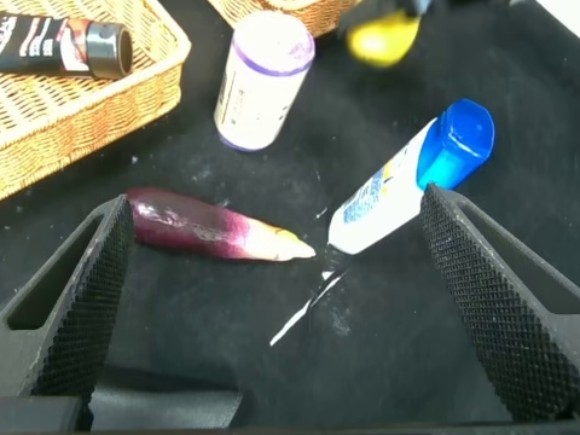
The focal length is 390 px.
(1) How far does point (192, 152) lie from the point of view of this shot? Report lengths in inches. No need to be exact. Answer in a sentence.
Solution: The camera's distance to point (192, 152) comes out to 14 inches.
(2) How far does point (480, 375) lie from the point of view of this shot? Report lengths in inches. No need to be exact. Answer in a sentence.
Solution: The camera's distance to point (480, 375) comes out to 15 inches.
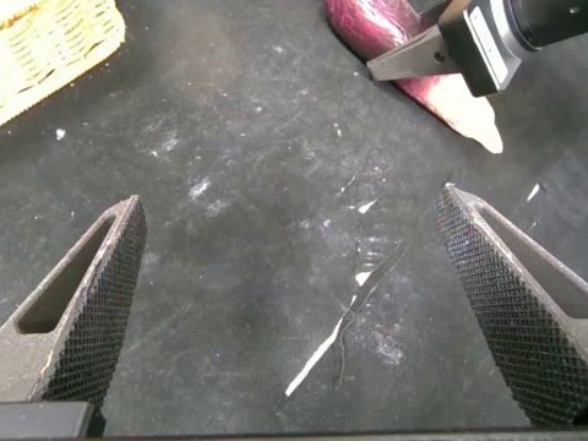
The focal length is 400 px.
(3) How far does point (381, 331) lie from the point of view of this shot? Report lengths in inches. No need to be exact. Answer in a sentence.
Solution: The camera's distance to point (381, 331) comes out to 9 inches.
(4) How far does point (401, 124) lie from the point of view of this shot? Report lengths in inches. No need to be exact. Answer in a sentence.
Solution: The camera's distance to point (401, 124) comes out to 12 inches.
